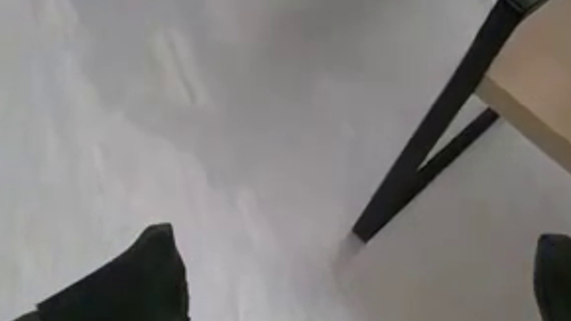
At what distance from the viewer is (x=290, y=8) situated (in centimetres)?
46.5

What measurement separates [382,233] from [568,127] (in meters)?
0.15

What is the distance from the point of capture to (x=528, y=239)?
388mm

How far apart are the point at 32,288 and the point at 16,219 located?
0.04 m

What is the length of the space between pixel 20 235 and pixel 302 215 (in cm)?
14.9

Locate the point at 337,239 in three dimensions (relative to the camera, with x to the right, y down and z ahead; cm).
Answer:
(3.0, 4.4, 36.2)

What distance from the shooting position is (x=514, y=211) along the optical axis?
1.306 feet

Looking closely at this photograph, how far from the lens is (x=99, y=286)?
0.274 ft

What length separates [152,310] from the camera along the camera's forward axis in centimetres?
8.7

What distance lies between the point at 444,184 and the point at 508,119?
15.6cm

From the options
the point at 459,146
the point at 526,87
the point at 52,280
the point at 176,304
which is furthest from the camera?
the point at 459,146

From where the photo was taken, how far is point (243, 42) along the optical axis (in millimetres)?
436

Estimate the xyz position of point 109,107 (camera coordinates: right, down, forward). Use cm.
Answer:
(-10.4, -3.2, 38.4)

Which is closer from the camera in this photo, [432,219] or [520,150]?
[432,219]

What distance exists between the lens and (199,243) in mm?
345

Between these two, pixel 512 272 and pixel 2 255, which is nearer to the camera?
pixel 2 255

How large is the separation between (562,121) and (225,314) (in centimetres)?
18.5

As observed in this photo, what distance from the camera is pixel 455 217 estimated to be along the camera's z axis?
386 millimetres

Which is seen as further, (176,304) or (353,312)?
(353,312)

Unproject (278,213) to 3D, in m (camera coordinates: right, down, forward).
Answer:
(-0.003, 0.030, 0.365)

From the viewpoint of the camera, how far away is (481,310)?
13.95 inches

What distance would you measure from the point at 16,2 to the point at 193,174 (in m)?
0.17

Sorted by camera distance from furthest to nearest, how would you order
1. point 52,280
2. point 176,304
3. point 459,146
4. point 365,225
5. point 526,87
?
point 459,146 → point 365,225 → point 52,280 → point 526,87 → point 176,304
